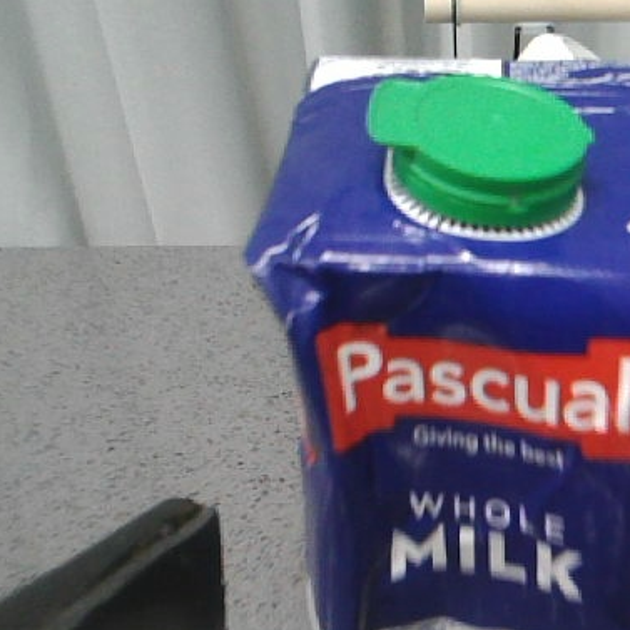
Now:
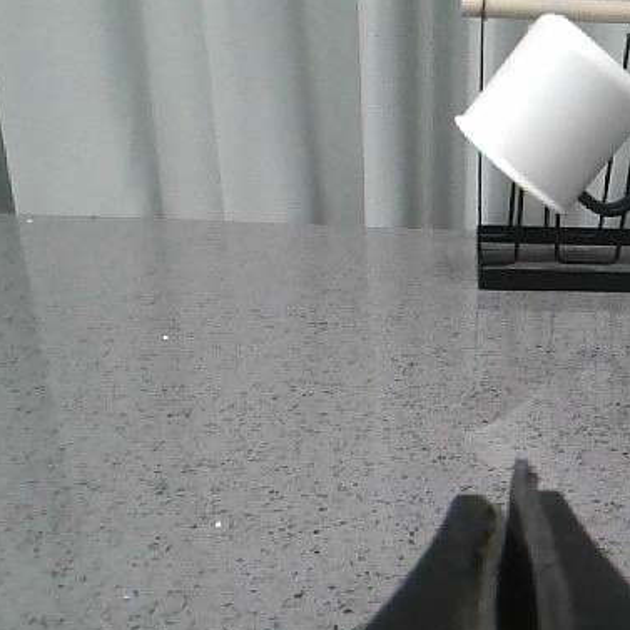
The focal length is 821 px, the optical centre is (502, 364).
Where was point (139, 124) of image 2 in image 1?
[36, 135]
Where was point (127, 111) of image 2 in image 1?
[18, 121]
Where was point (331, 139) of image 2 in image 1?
[278, 140]
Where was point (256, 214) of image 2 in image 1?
[195, 236]
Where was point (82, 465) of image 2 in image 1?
out of view
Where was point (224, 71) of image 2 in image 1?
[130, 67]
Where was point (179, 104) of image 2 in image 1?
[81, 109]
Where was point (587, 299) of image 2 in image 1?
hidden
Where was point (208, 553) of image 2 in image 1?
out of view
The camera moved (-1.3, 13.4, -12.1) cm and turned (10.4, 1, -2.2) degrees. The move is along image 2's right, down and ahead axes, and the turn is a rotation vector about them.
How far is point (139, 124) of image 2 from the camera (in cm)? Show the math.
In image 1: (36, 135)
Lens distortion: small
With the camera's turn undone = (36, 135) rotated by (-10.4, -1, 2.2) degrees = (40, 271)
Shift in y = 271 − 124 = 147 px
Pixels from centre = 271 − 364 = -93 px
Depth = (focal length × move down − pixels from centre × move ahead) ÷ shift = (821 × 13.4 − (-93) × (-12.1)) ÷ 147 = (11001.4 − 1125.3) ÷ 147 = 9876.1 ÷ 147 = 67.2 cm
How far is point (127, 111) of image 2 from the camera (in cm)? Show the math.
In image 1: (18, 121)
Lens distortion: too large to triangulate
Depth ≈ 66.3 cm
